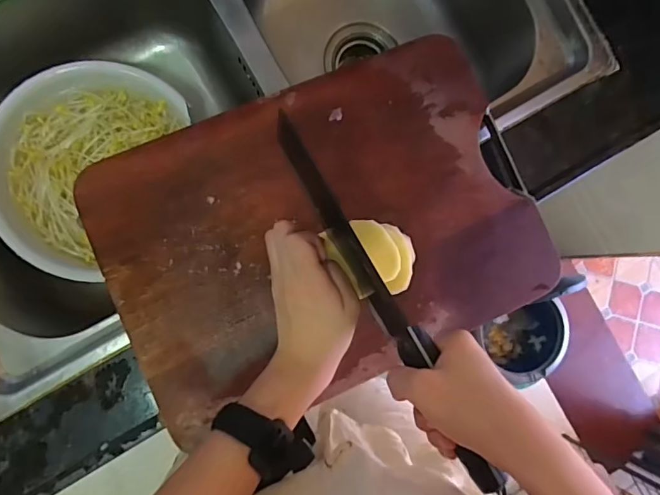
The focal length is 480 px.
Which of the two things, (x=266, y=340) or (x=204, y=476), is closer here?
(x=204, y=476)

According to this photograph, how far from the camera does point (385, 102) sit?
467 millimetres

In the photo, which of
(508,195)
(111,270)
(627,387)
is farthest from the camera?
(627,387)

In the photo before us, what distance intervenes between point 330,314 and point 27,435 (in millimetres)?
298

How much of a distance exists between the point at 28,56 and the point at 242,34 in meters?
0.312

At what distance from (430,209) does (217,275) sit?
209 millimetres

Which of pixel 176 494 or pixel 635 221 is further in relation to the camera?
pixel 635 221

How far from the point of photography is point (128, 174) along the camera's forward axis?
0.433 metres

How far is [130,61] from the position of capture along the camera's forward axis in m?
0.621

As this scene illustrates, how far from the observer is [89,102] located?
22.67 inches

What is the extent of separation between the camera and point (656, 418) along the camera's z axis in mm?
1422

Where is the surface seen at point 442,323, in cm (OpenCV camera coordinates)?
(10.5, 7.1, 44.9)

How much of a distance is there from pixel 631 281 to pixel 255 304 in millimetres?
1426

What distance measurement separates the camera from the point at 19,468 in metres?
0.420

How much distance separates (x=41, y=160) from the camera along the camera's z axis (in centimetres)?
55.9

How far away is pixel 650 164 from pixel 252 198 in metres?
0.574

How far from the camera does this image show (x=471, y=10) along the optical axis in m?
0.617

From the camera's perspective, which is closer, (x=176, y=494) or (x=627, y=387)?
(x=176, y=494)

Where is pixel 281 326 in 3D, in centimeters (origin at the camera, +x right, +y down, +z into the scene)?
(-4.0, 6.4, 38.9)

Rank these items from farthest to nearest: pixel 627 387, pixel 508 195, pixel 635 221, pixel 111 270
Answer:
1. pixel 627 387
2. pixel 635 221
3. pixel 508 195
4. pixel 111 270

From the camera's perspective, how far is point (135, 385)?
440mm

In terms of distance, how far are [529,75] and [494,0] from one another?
0.111 meters

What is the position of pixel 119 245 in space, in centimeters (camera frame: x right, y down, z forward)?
(-18.6, -0.2, 42.2)
